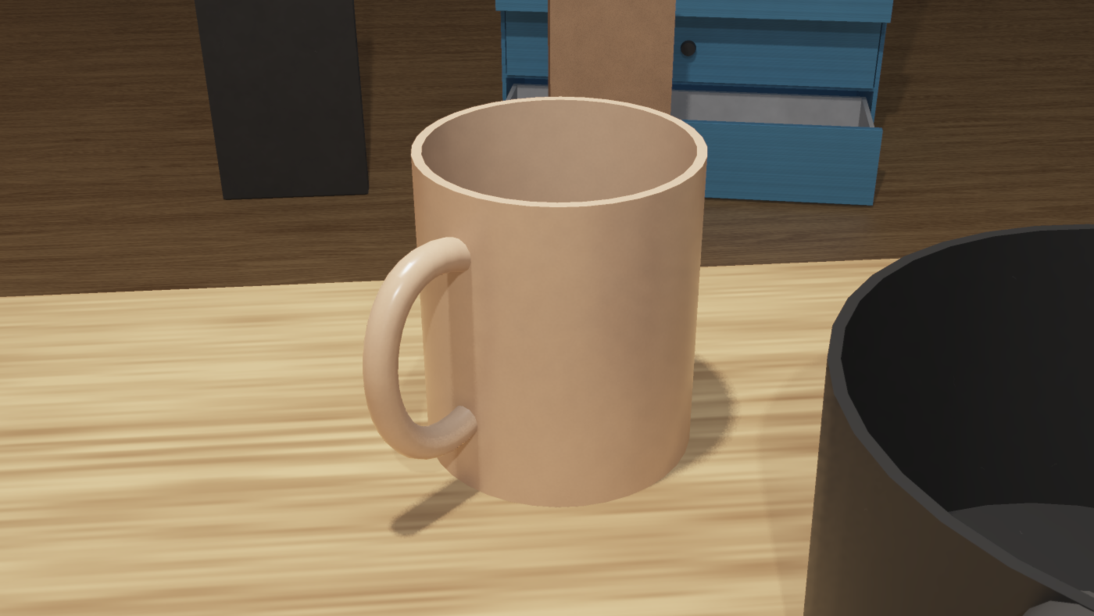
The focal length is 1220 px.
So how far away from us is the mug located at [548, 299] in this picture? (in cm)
about 34.2 cm
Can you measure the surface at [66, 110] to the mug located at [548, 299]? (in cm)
about 242.4 cm
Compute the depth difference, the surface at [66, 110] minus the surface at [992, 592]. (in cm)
about 230.0 cm
